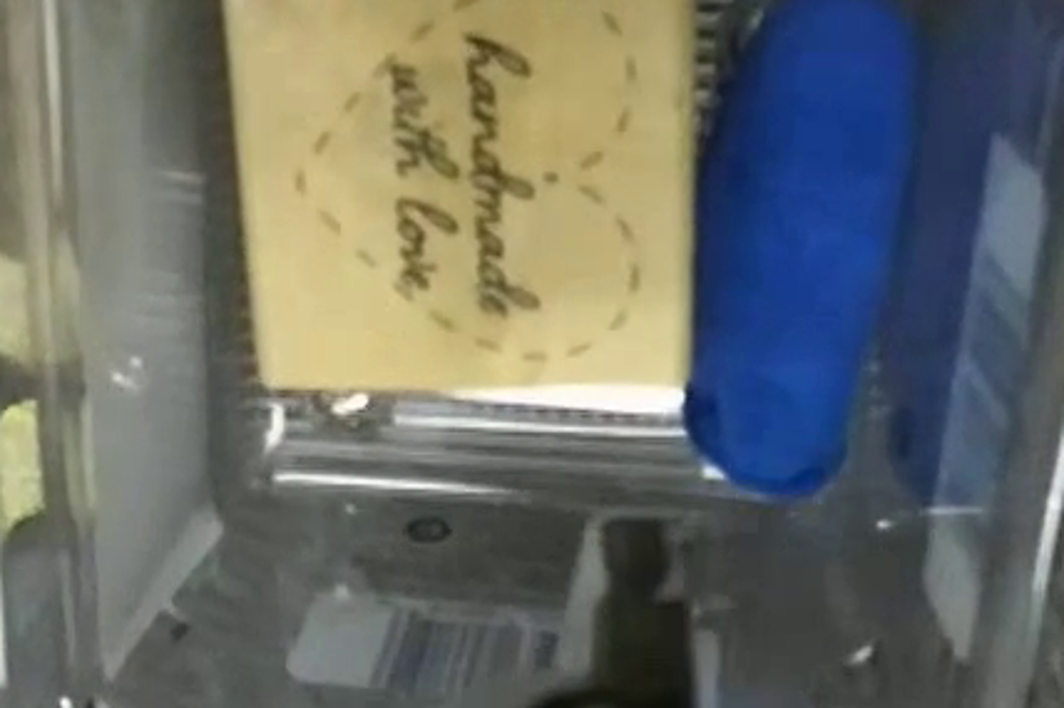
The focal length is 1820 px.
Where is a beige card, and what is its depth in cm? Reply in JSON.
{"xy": [461, 73], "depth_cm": 19.4}
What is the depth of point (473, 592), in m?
0.24
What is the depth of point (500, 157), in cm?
19.8
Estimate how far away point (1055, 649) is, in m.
0.28
